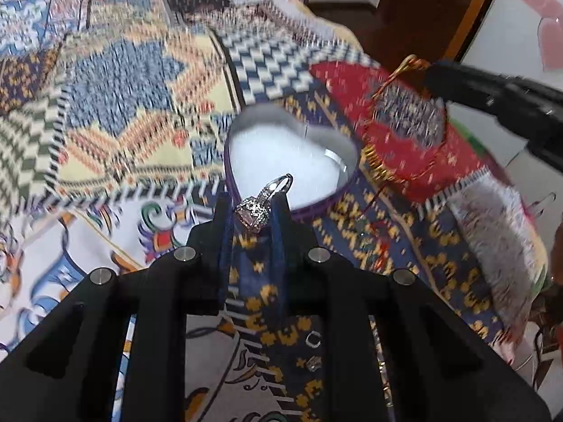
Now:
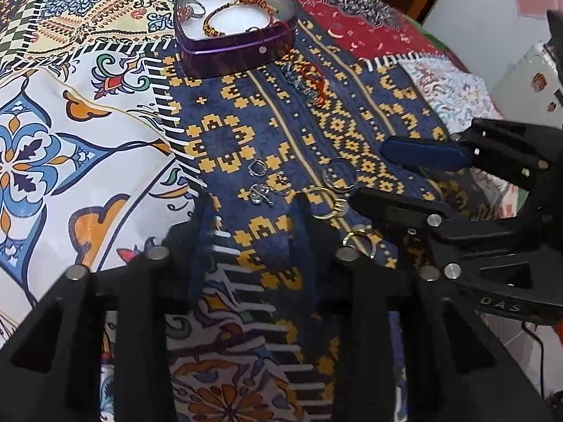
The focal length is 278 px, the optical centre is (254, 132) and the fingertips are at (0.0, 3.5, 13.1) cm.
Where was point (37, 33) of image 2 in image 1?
[65, 150]
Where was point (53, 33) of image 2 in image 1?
[84, 154]
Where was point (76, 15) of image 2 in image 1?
[108, 132]
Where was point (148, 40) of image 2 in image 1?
[195, 181]
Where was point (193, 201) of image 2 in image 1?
[262, 378]
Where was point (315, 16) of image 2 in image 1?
[367, 143]
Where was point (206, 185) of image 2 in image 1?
[269, 360]
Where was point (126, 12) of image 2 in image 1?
[166, 137]
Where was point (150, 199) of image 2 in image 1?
[227, 386]
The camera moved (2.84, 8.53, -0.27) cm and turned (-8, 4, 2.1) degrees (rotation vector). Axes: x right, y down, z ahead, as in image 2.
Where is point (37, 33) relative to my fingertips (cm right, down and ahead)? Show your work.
Same point in image 1: (65, 150)
Lens distortion: too large to triangulate
Estimated depth ~ 18.2 cm
Right of the camera ~ -19.6 cm
Down from the camera ~ -9.0 cm
From the fingertips = (right, down, depth) - fingertips = (-19.6, -9.0, 18.2) - (0.0, 3.5, 13.1) = (-19.6, -12.5, 5.1) cm
Is that point where the fingertips would close? no
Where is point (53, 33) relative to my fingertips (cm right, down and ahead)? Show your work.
Same point in image 1: (84, 154)
Lens distortion: too large to triangulate
Estimated depth ~ 18.8 cm
Right of the camera ~ -17.9 cm
Down from the camera ~ -8.8 cm
From the fingertips = (right, down, depth) - fingertips = (-17.9, -8.8, 18.8) - (0.0, 3.5, 13.1) = (-17.9, -12.3, 5.7) cm
Is that point where the fingertips would close? no
